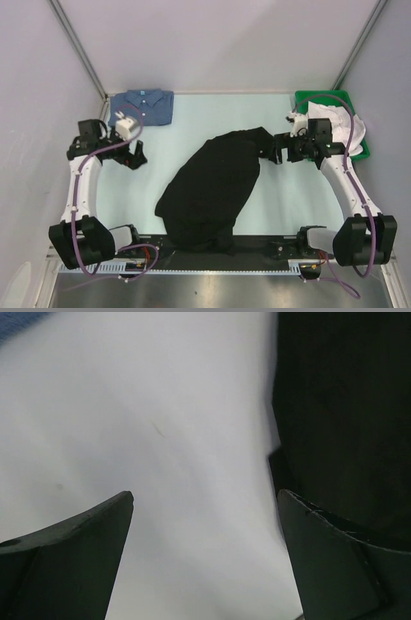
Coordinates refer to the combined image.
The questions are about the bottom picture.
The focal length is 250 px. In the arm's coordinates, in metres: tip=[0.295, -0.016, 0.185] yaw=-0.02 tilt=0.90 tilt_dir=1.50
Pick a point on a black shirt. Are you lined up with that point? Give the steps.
Black shirt: pixel (346, 408)
Going straight down, the gripper lands at: (198, 482)
Offset right in the image ~ 0.198 m
Offset up in the image ~ 0.097 m
Image right, in the arm's axes = (cos(yaw), sin(yaw)) = (cos(-0.02), sin(-0.02)) = (1.000, -0.020)
Image up, in the arm's axes = (-sin(yaw), cos(yaw)) = (0.020, 1.000)
Move = offset right * image right + offset up * image up = 0.198 * (1.000, -0.020) + 0.097 * (0.020, 1.000) = (0.200, 0.093) m
Target = tip + move = (0.295, -0.016) + (0.200, 0.093) = (0.495, 0.077) m
Length of the move = sqrt(0.200**2 + 0.093**2) = 0.221 m
Lined up (within 0.02 m)? 0.221 >= 0.02, so no
